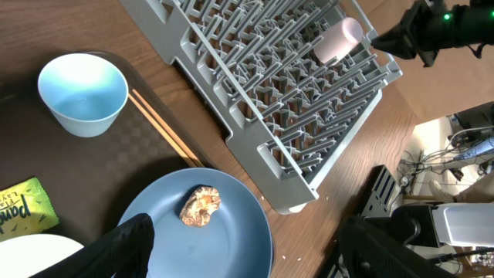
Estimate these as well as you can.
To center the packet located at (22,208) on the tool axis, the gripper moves 23 cm to the left and 11 cm down.
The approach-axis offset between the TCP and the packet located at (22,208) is 13 cm.
